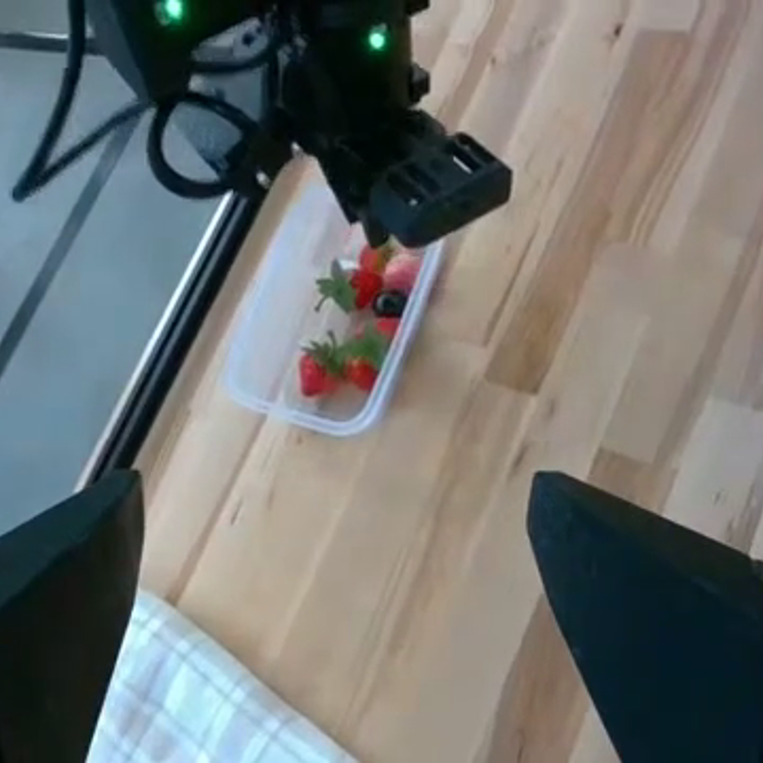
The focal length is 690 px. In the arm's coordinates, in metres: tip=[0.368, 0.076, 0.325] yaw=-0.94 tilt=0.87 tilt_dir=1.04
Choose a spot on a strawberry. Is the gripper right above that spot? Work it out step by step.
Strawberry: at (323, 361)
Going straight down, the gripper lands at: (562, 645)
Error right in the image ≈ -0.136 m
Error up in the image ≈ 0.202 m
Image right, in the arm's axes = (cos(yaw), sin(yaw)) = (cos(-0.94), sin(-0.94)) = (0.590, -0.808)
Image up, in the arm's axes = (-sin(yaw), cos(yaw)) = (0.808, 0.590)
Move = error right · image right + error up · image up = -0.136 · (0.590, -0.808) + 0.202 · (0.808, 0.590) = (0.083, 0.229) m
Target = tip + move = (0.368, 0.076) + (0.083, 0.229) = (0.451, 0.305) m
Length of the move = √(0.083² + 0.229²) = 0.244 m
Lined up (within 0.02 m)? 0.244 ≥ 0.02, so no
